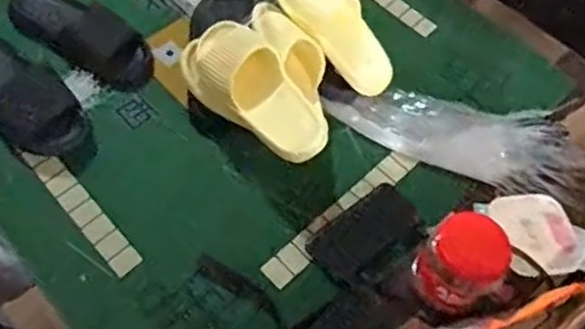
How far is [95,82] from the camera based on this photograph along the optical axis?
1.005 m

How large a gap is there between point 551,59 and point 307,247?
55.3 cm

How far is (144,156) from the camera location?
3.170 feet

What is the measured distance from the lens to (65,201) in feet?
2.983

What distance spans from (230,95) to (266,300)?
0.272 meters

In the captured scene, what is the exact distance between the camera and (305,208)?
962 mm

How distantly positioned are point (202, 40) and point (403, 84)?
33.4cm

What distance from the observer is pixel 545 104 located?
1.089 meters

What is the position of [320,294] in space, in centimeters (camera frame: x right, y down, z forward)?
(3.2, 16.4, 89.2)

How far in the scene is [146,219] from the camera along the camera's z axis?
3.036ft

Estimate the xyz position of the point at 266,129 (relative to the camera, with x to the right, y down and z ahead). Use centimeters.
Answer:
(-3.7, -4.8, 90.1)

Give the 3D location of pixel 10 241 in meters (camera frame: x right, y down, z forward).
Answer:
(-0.376, 0.103, 0.865)

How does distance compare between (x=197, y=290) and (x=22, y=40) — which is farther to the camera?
(x=22, y=40)

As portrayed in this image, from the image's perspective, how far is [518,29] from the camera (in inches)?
46.82

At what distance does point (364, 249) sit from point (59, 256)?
1.337 ft

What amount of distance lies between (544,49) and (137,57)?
27.10 inches

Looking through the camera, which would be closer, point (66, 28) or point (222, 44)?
point (222, 44)

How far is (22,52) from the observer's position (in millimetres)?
990

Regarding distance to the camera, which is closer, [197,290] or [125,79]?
[197,290]

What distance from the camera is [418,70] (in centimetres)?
109.7

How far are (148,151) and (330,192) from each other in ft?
0.895
